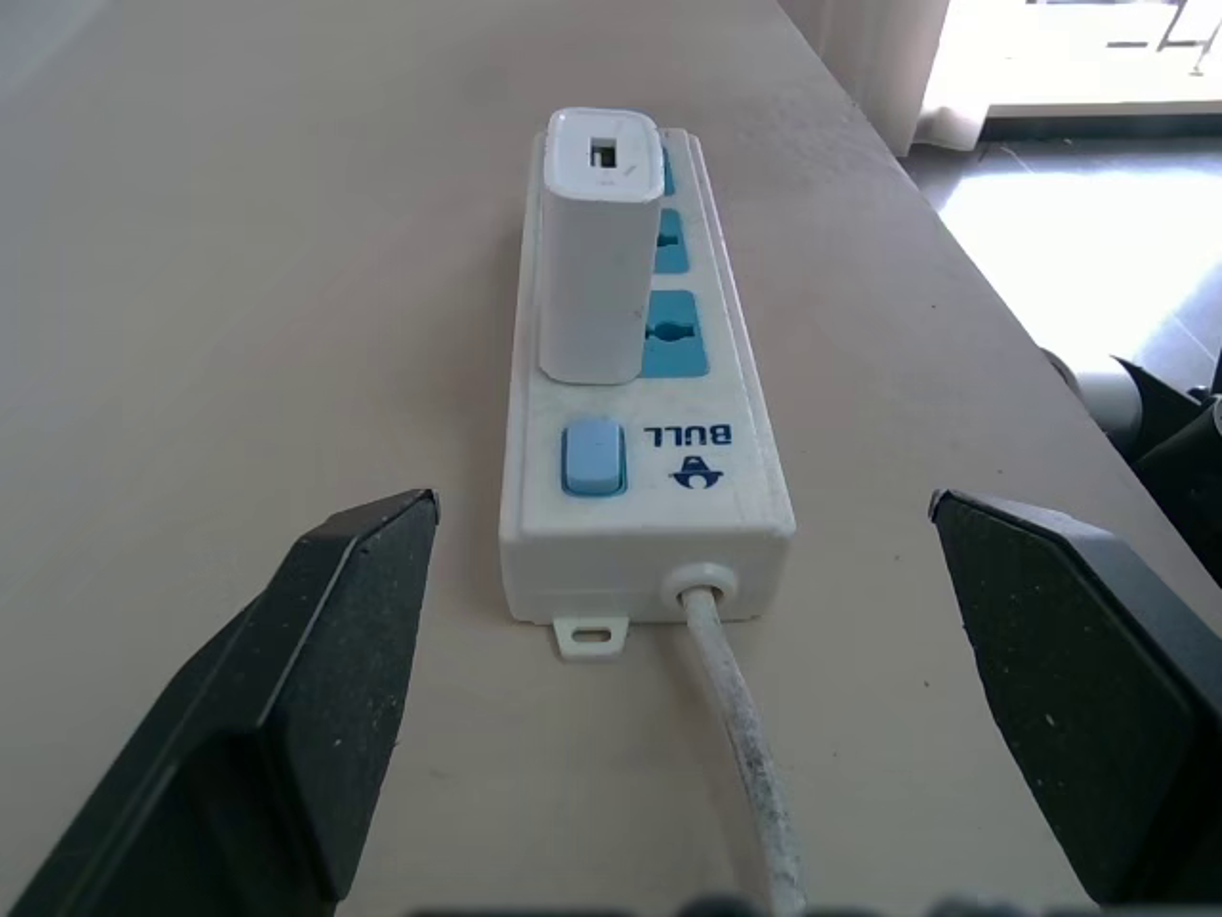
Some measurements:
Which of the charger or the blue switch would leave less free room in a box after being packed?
the charger
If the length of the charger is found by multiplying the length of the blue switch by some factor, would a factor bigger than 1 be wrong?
no
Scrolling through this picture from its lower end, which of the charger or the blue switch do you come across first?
the blue switch
